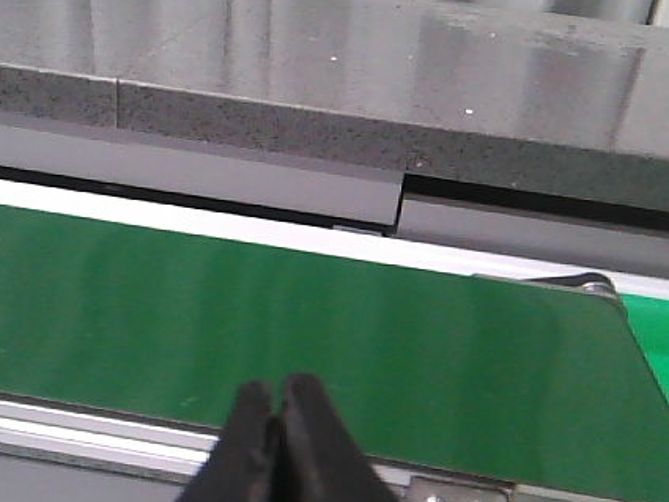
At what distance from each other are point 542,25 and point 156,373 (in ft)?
2.736

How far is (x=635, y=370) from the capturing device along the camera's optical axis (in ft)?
1.170

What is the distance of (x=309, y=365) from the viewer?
32.2 centimetres

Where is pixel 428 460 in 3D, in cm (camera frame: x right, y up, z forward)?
(3.3, -7.4, 28.2)

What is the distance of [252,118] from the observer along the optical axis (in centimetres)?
56.0

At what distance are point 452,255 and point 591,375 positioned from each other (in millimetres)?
252

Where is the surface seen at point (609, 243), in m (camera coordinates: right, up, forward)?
(0.206, 0.006, 0.604)

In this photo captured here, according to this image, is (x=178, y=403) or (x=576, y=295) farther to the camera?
(x=576, y=295)

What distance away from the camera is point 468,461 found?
0.937 ft

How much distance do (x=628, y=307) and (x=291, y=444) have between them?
0.440 metres

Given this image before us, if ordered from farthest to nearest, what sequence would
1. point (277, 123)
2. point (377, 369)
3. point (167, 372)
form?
point (277, 123) → point (377, 369) → point (167, 372)

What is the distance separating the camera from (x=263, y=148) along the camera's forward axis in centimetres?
57.1

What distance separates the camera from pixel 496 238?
0.610 m

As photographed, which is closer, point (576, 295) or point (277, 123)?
point (576, 295)

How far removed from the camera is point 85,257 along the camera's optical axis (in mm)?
375

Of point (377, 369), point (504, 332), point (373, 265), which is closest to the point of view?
point (377, 369)

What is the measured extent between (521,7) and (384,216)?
2.080 ft

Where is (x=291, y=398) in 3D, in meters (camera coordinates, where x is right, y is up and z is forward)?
(-0.006, -0.020, 0.104)

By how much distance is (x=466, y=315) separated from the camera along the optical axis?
1.240 feet

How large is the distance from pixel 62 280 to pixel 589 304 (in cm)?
25.9

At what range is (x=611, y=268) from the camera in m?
0.614

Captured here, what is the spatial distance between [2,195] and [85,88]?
0.104 metres

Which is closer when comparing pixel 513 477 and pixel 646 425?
pixel 513 477
